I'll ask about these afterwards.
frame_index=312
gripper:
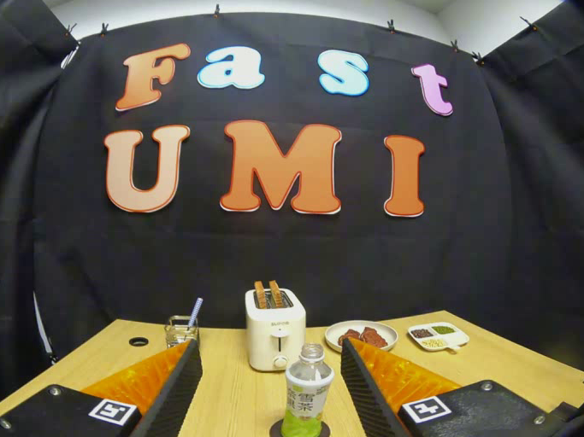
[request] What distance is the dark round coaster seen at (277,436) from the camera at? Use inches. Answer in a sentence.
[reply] From where the picture was taken, the dark round coaster seen at (277,436) is about 10.3in away.
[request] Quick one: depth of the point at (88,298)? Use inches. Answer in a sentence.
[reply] Measured from the camera, the point at (88,298) is 27.7in away.
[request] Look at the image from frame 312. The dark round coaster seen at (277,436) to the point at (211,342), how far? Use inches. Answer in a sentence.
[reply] The distance separating the dark round coaster seen at (277,436) and the point at (211,342) is roughly 14.9in.
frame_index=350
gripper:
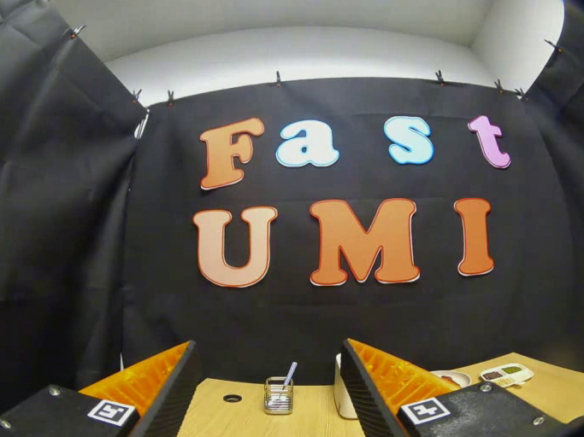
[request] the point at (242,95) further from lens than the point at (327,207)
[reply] Yes.
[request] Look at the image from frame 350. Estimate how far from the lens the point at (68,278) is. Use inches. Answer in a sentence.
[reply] The point at (68,278) appears at a camera distance of 26.3in.
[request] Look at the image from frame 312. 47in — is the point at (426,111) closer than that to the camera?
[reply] Yes.
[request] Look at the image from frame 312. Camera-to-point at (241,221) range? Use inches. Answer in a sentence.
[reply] Measured from the camera, the point at (241,221) is 29.2in away.
